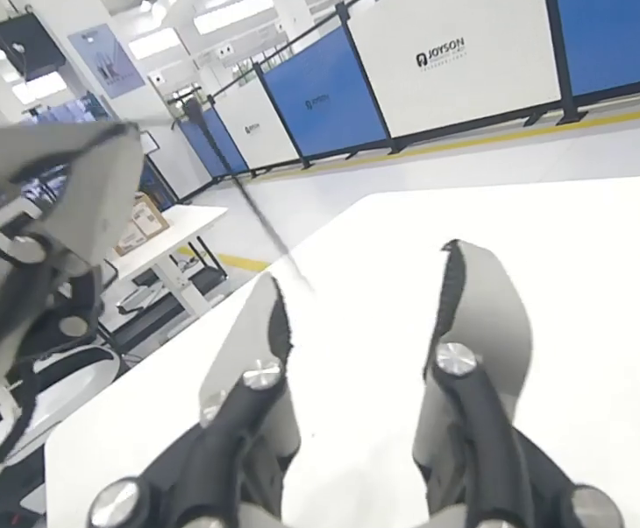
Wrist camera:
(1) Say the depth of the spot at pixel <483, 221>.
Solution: Maybe 41.7 centimeters.
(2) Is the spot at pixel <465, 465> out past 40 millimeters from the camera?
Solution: yes
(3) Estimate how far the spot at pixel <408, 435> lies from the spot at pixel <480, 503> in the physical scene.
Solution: About 22.4 centimeters, straight-line.
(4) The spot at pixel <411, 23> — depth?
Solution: The depth is 215.0 centimeters.
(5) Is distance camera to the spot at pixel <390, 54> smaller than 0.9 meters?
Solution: no
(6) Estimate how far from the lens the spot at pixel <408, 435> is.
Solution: Estimated at 26.2 centimeters.
